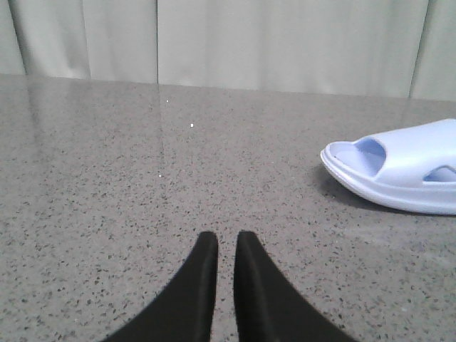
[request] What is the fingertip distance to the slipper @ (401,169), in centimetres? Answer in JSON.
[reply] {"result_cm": 21.5}
